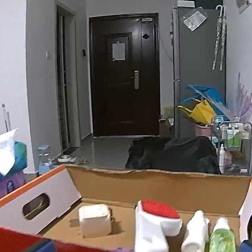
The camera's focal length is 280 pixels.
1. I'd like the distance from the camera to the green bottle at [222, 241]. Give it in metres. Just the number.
0.287
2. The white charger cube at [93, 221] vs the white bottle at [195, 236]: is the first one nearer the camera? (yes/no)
no
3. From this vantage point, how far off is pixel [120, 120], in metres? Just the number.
4.727
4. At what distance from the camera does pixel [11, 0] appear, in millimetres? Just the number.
2494
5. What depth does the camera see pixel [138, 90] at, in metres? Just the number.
4.625
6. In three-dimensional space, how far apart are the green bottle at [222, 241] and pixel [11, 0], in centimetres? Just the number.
292.8
